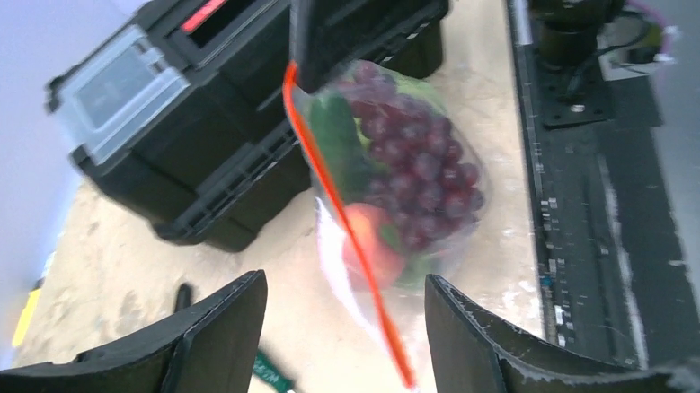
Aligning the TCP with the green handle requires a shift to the left.
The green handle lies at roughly 41 centimeters from the camera.
